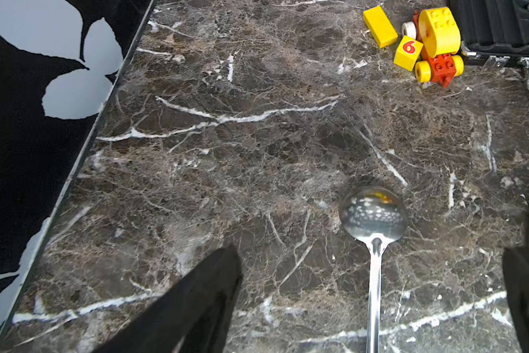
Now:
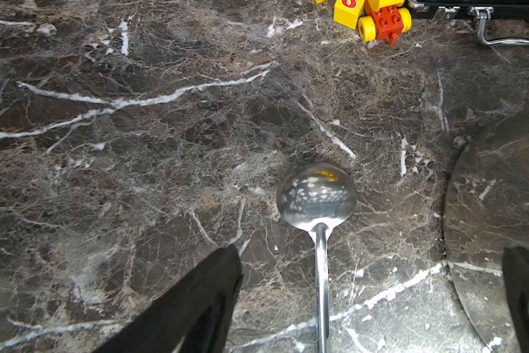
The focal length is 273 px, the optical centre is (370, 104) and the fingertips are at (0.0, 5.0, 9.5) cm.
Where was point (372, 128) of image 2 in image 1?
[423, 160]
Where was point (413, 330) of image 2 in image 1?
out of view
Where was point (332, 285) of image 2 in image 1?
[381, 300]
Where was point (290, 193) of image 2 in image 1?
[349, 209]
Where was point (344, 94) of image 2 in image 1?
[399, 127]
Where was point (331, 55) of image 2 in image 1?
[390, 92]
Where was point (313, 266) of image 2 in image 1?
[366, 279]
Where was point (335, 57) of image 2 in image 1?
[393, 94]
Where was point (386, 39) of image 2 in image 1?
[440, 81]
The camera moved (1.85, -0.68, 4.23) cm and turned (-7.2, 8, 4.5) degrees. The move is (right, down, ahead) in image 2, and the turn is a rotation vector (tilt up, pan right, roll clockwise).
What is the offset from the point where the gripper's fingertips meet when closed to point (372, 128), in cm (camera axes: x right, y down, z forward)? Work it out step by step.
In image 1: (423, 160)
Lens distortion: small
Corrected for the turn = (423, 160) rotated by (7.2, -8, -4.5) degrees = (386, 122)
Shift in x = 386 - 372 = 14 px
Pixels from centre = 386 - 370 = 16 px
Depth = (focal length * move right - pixels from centre * move ahead) / shift = (273 * 1.85 - 16 * 4.23) / 14 = (505.05 - 67.68) / 14 = 437.37 / 14 = 31.2 cm
Right of the camera ≈ 0.2 cm
Down from the camera ≈ 2.5 cm
Offset = (right, down, depth) - fingertips = (0.2, 2.5, 31.2) - (0.0, 5.0, 9.5) = (0.2, -2.5, 21.7) cm
Between the fingers? no
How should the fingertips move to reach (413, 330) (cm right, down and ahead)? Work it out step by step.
In image 1: out of view, so can't triangulate
Depth by eye ≈ 25.2 cm
Right of the camera ≈ 4.0 cm
Down from the camera ≈ 19.5 cm
Offset = (right, down, depth) - fingertips = (4.0, 19.5, 25.2) - (0.0, 5.0, 9.5) = (4.0, 14.5, 15.7) cm
Between the fingers? no
